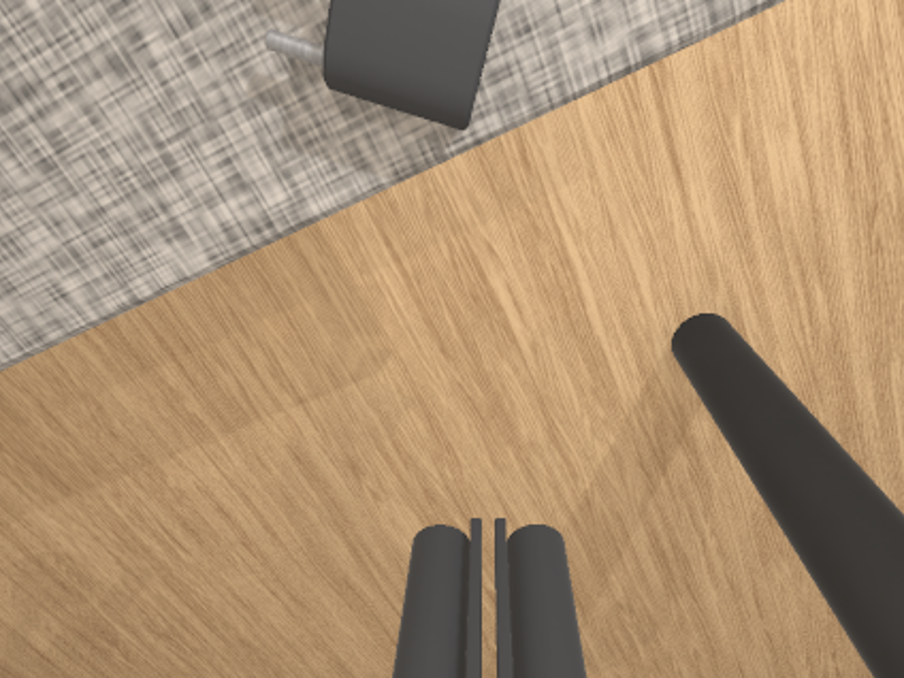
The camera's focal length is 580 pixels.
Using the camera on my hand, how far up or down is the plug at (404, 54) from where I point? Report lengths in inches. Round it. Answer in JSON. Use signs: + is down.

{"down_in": -3}

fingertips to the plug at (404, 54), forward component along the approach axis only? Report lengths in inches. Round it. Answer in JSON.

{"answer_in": 3}

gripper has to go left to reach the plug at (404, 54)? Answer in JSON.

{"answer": true}

